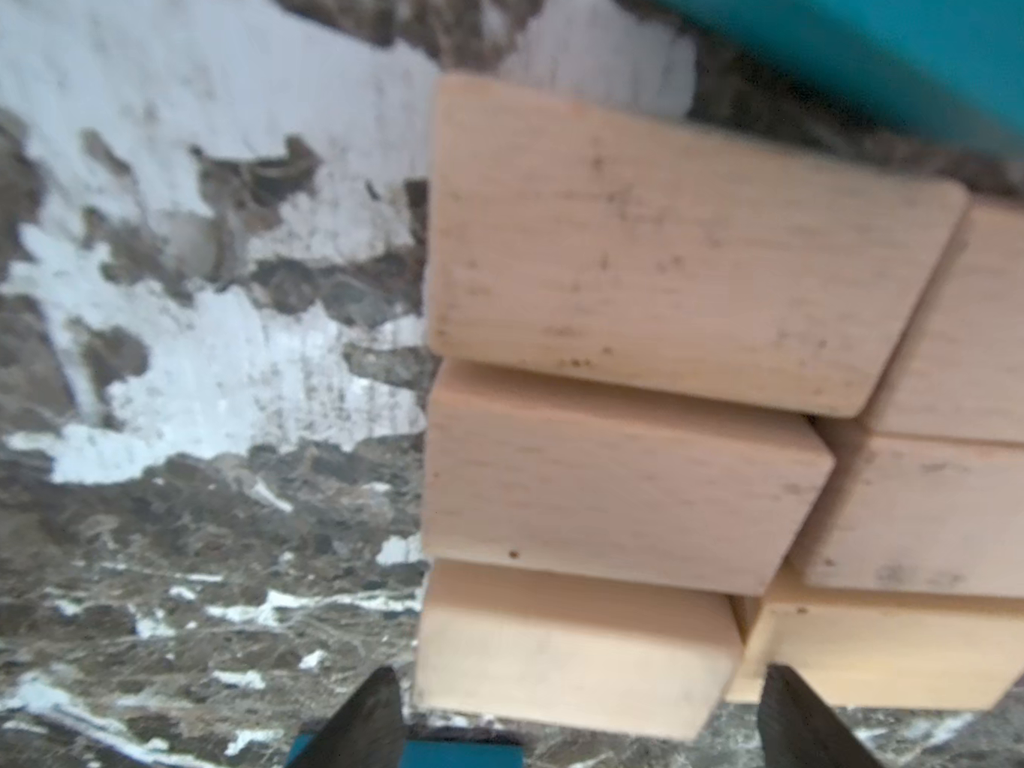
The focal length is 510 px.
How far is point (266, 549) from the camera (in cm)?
10.1
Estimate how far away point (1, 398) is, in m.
0.08
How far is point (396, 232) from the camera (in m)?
0.07
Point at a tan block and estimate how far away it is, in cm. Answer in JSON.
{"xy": [577, 478], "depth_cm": 7.5}
